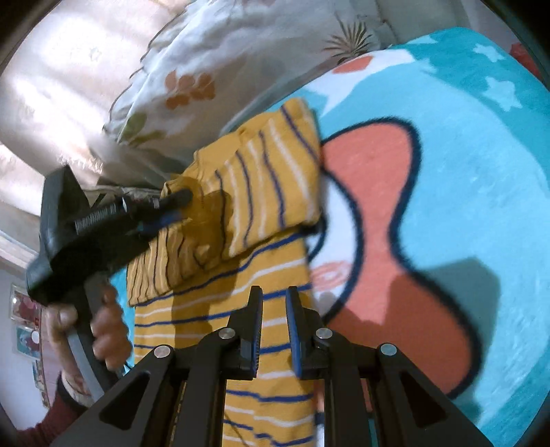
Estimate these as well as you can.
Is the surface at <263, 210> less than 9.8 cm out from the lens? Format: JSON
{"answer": false}

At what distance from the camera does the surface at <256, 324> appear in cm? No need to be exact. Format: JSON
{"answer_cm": 9}

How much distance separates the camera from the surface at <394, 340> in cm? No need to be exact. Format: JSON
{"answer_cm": 11}

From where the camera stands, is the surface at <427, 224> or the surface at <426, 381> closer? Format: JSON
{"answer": "surface at <426, 381>"}

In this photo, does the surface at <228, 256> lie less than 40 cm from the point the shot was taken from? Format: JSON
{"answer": true}

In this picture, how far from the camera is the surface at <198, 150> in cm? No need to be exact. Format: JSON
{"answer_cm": 33}

